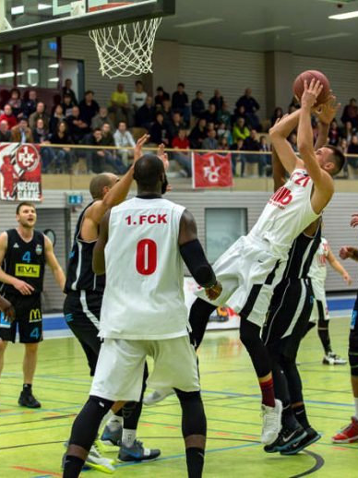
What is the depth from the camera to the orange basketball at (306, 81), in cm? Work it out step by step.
Opposite edges: (292, 87), (330, 87)
Actual size across the line of sight ≈ 28.1 cm
Apparent size = 330 - 292 = 38 px
Focal length ≈ 1000 px
Distance = focal length · actual size / apparent size = 1000 · 28.1 / 38 = 739.5 cm
